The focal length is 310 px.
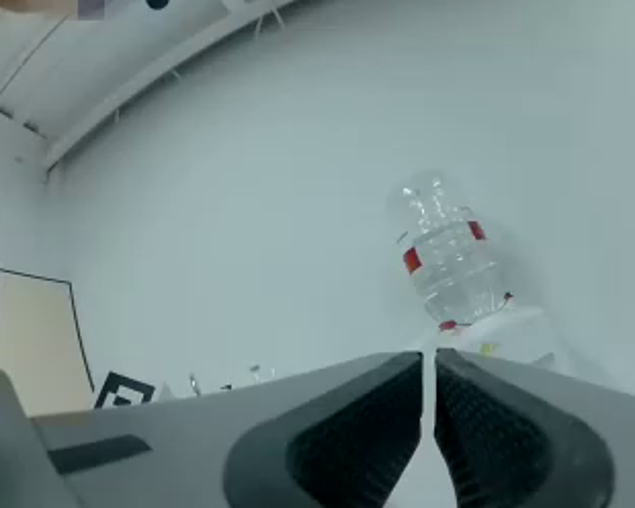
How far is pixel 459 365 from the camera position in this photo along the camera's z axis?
9.0cm

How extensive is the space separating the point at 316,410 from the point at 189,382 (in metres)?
1.521

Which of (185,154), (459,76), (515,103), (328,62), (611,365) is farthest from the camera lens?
(185,154)

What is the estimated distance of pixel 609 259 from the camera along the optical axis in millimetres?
749

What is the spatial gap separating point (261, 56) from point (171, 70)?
764 millimetres

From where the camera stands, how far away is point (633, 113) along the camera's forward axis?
28.23 inches

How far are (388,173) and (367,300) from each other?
484 mm

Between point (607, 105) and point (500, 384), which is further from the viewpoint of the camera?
point (607, 105)

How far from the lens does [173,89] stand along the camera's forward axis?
6.185ft

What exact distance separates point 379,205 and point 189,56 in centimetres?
162.1

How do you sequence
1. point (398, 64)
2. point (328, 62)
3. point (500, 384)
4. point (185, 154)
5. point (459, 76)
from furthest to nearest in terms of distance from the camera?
point (185, 154), point (328, 62), point (398, 64), point (459, 76), point (500, 384)

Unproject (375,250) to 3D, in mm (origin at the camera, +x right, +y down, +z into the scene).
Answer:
(206, -8, 1112)

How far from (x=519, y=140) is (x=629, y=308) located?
750 millimetres

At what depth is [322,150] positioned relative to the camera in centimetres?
128.4

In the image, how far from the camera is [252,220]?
53.98 inches

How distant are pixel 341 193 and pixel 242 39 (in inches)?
51.87

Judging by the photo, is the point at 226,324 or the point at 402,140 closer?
the point at 402,140

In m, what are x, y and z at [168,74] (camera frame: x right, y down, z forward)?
(-1.093, -1.149, 1.948)

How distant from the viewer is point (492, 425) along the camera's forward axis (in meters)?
0.069

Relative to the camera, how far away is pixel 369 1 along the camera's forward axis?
4.489 ft

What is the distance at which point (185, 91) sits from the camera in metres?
1.815

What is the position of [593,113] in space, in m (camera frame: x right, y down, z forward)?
(1.057, -0.534, 0.803)
